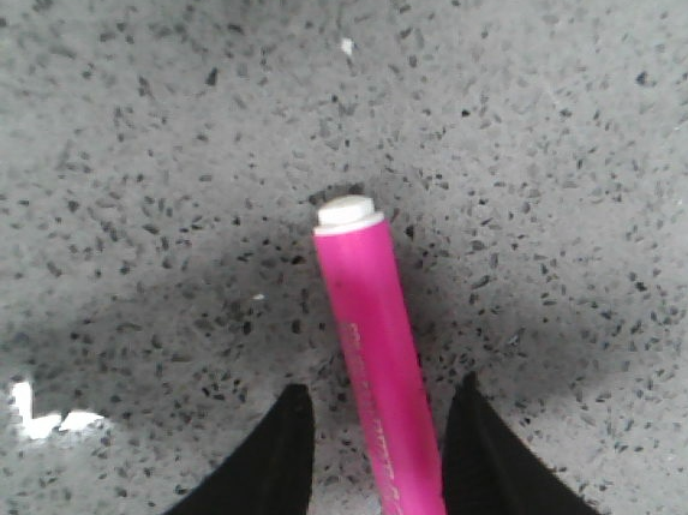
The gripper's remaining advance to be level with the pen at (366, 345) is 12mm.
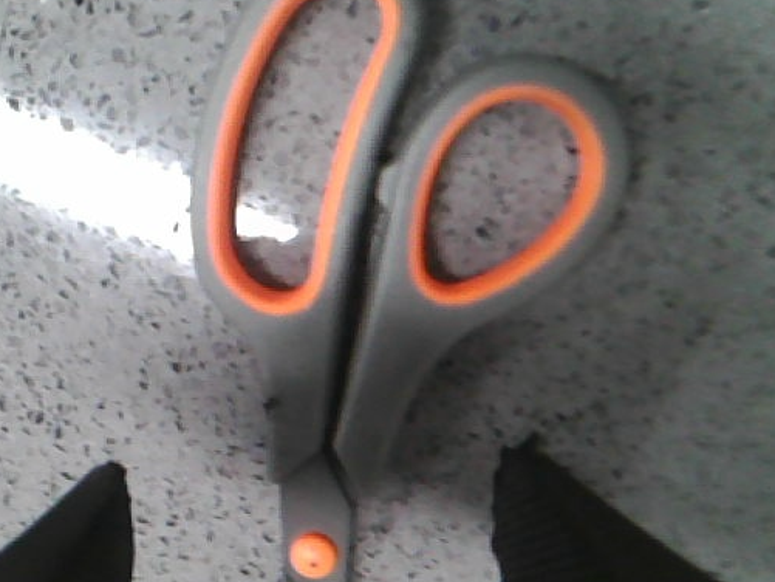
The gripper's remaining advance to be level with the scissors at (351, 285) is 44mm.
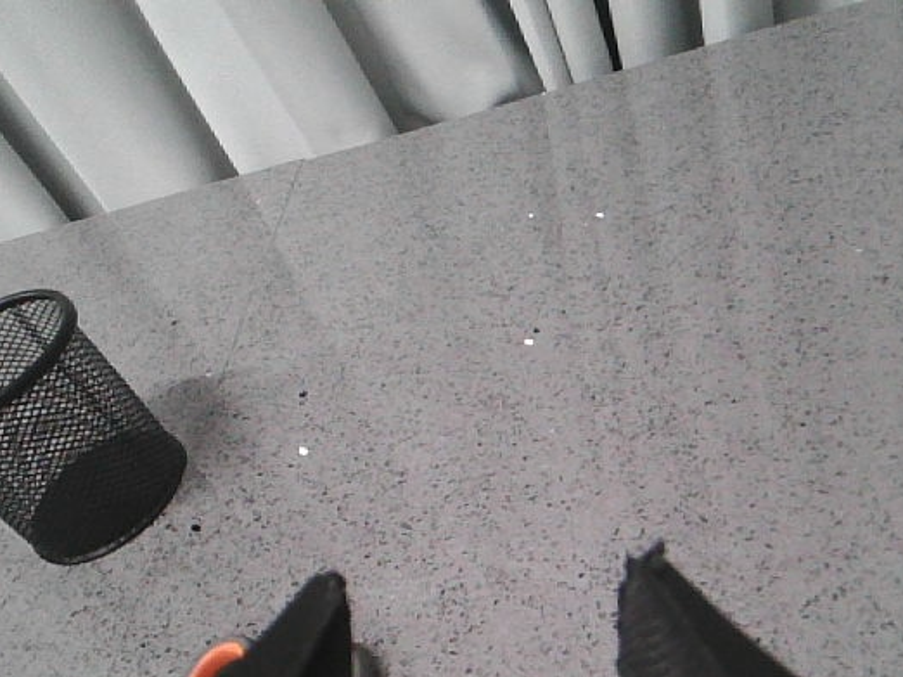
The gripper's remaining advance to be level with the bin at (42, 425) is 229mm.
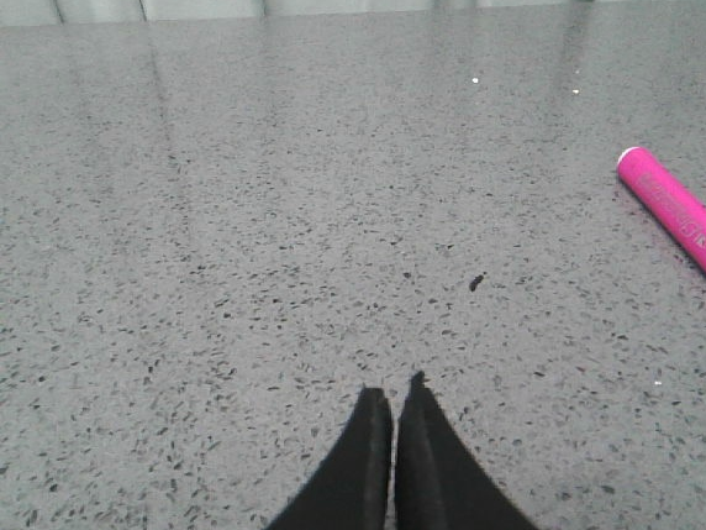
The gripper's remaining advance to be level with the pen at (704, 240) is 114mm.
